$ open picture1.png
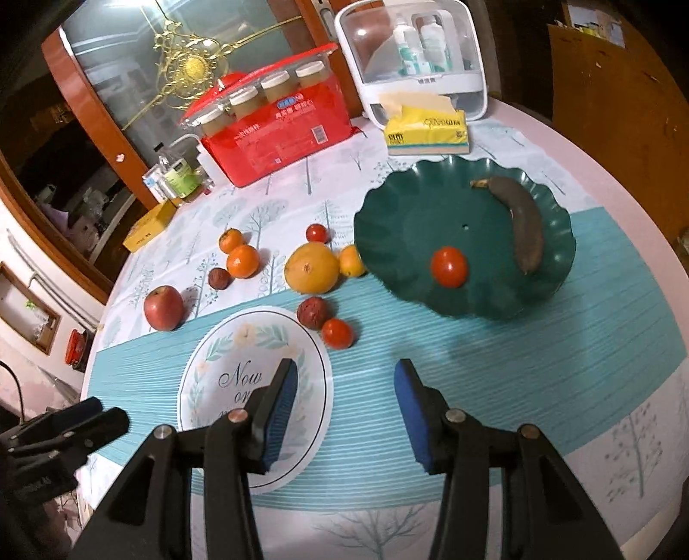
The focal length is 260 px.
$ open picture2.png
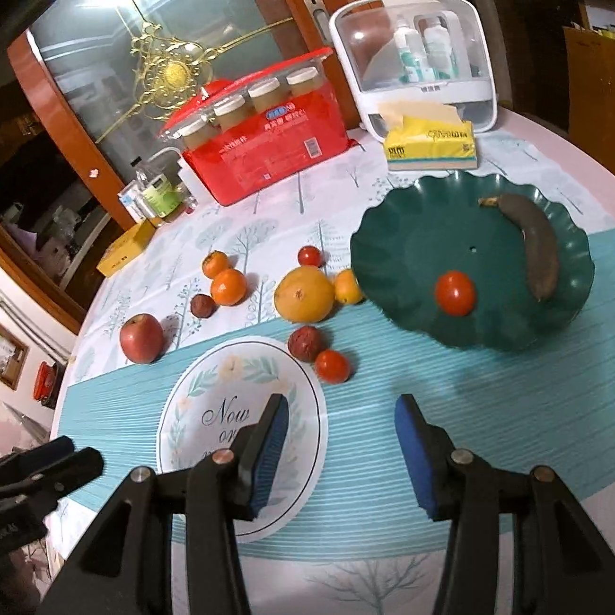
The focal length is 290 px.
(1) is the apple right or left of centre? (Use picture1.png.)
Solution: Left.
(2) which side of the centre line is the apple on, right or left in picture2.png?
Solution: Left.
